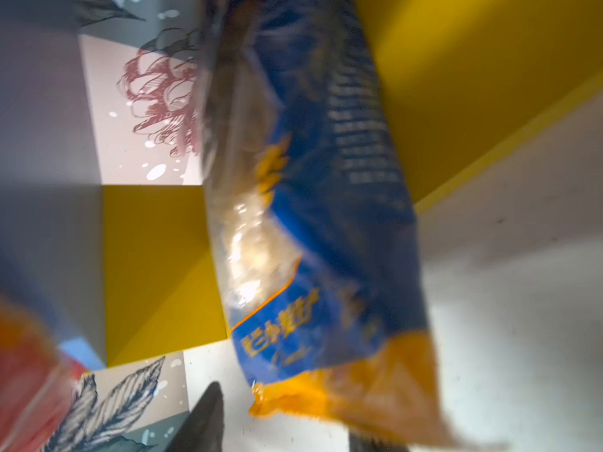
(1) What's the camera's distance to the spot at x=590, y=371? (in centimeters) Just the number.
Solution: 8.3
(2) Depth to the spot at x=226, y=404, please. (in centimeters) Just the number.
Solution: 39.1
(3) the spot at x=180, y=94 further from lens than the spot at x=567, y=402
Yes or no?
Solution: Yes
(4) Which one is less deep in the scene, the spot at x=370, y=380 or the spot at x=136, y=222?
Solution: spot at x=370, y=380
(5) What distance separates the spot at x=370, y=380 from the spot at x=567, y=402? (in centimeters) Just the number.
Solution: 6.3
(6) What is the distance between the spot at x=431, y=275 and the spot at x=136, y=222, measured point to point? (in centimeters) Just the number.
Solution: 32.2
